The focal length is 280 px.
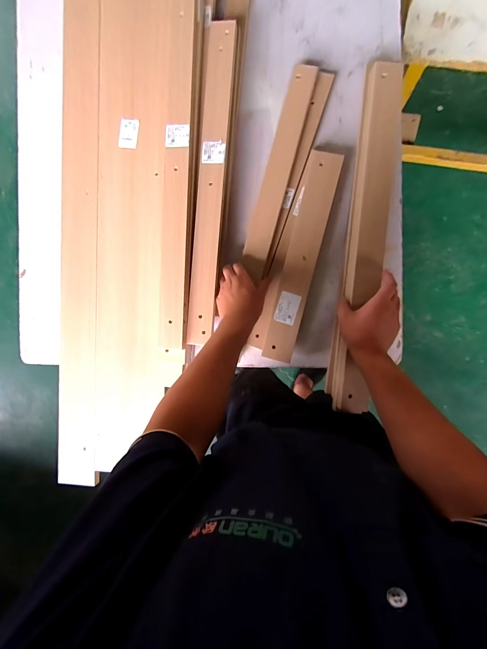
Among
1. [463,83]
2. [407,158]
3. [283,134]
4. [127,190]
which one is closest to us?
[283,134]

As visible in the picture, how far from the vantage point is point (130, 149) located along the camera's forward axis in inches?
23.96

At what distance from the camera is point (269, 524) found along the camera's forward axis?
0.20m

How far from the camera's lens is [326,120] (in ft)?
1.89

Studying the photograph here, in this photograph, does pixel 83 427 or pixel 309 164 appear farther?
pixel 83 427

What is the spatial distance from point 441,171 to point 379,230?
3.085ft

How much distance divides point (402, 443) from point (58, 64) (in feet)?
3.32

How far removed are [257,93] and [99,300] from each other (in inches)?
21.67

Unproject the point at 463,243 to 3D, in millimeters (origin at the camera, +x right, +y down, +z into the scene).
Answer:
(881, -326, 1133)

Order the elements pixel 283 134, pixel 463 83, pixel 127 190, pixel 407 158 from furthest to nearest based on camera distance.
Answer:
pixel 463 83, pixel 407 158, pixel 127 190, pixel 283 134

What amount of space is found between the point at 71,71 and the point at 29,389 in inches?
55.95

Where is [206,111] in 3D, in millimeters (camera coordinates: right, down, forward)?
(-70, -406, 540)

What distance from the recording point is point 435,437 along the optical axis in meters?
0.35

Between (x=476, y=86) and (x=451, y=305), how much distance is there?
2.850 ft

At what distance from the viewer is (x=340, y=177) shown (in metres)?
0.54

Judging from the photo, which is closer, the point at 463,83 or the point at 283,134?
the point at 283,134

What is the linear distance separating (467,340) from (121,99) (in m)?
1.38

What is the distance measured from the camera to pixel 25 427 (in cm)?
146.8

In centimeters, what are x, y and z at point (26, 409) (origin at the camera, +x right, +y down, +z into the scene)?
(-109.7, 43.0, 143.3)

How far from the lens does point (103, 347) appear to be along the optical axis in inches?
24.40

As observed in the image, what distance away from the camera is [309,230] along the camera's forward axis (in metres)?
0.55

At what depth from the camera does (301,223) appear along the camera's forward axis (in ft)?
1.83
